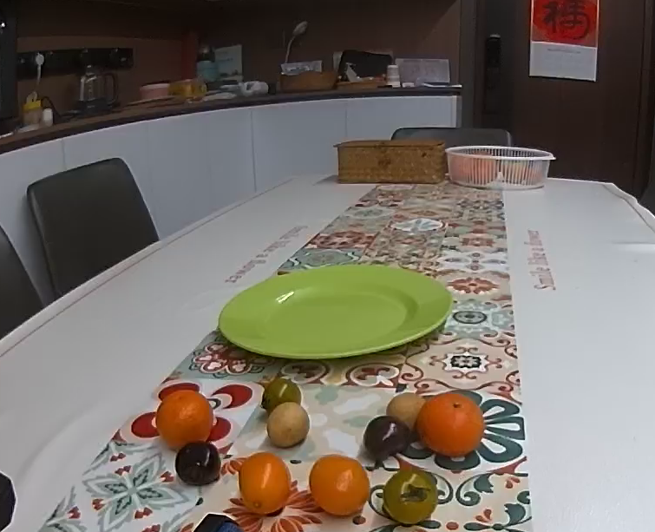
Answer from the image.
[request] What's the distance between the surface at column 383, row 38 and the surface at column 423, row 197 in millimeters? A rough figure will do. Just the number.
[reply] 1554
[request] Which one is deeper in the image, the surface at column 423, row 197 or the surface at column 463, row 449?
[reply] surface at column 423, row 197
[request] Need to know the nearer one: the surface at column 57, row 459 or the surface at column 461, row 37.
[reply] surface at column 57, row 459
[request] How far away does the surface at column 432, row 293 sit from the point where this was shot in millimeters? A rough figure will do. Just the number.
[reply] 513
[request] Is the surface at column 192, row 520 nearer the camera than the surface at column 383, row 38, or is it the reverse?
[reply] surface at column 192, row 520
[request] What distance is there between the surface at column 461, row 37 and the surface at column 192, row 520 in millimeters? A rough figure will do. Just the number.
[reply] 2386
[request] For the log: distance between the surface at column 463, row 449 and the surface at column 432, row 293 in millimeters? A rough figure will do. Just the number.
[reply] 238
